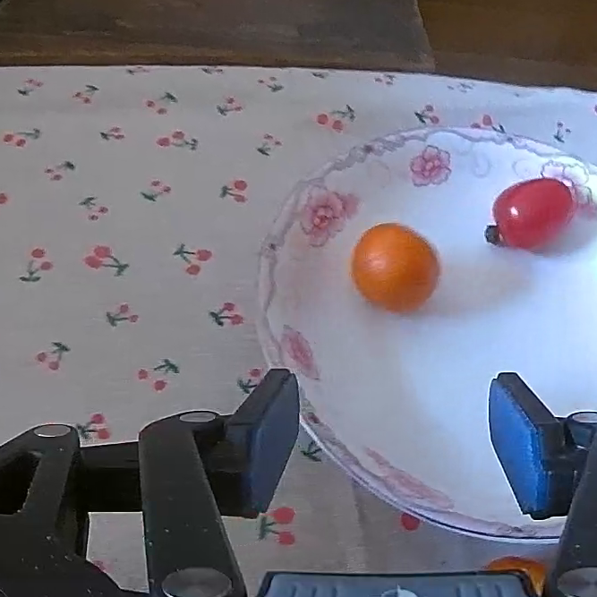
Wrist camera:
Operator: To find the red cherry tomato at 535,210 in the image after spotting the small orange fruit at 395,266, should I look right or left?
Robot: right
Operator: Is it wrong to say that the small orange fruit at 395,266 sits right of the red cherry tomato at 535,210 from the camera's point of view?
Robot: yes
